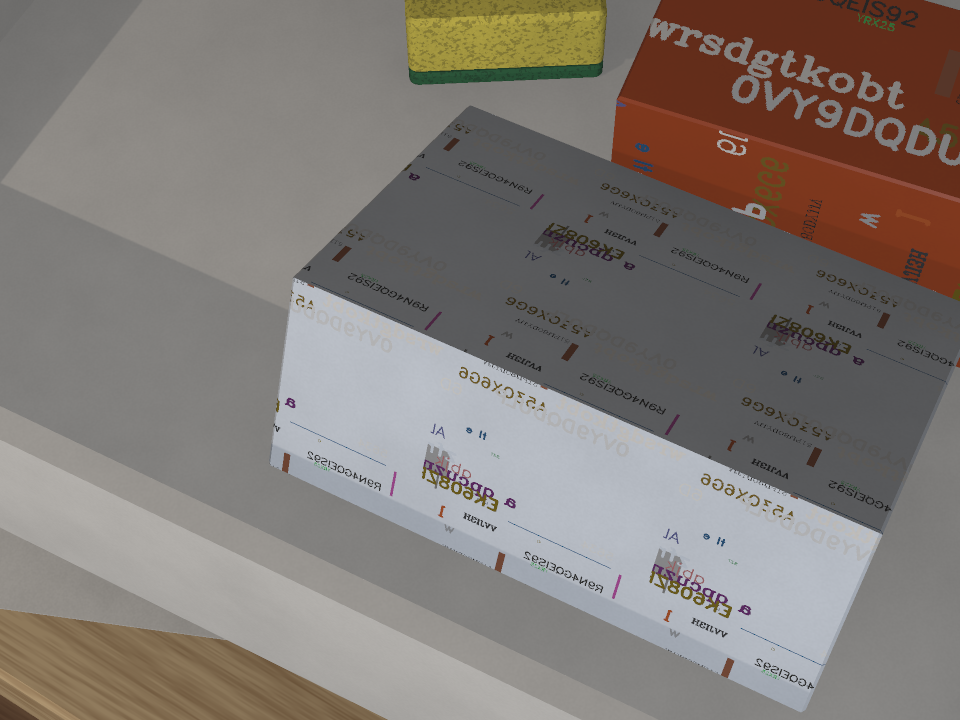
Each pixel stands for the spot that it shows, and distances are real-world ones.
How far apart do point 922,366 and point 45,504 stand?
23.7 centimetres

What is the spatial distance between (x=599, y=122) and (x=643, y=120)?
93mm

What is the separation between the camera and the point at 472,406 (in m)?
0.45

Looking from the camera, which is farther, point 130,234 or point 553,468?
point 130,234

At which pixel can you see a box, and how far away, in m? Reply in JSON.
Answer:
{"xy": [615, 395], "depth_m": 0.442}

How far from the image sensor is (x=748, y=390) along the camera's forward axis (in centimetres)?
45.2

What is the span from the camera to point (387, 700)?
49.1 centimetres

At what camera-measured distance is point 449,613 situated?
1.699 feet

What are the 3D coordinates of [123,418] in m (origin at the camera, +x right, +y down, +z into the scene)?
(-0.108, 0.018, 0.550)

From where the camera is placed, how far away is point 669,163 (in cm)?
52.5

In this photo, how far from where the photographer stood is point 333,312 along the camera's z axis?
0.46 meters

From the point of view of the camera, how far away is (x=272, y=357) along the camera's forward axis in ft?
1.84

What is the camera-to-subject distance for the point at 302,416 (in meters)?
0.48

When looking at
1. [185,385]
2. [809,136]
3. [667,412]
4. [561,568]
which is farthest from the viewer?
[185,385]

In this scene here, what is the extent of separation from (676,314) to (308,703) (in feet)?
0.50

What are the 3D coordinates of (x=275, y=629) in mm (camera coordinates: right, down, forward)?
(-55, 72, 486)

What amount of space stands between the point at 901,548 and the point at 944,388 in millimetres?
76

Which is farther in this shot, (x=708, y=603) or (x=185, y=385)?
(x=185, y=385)
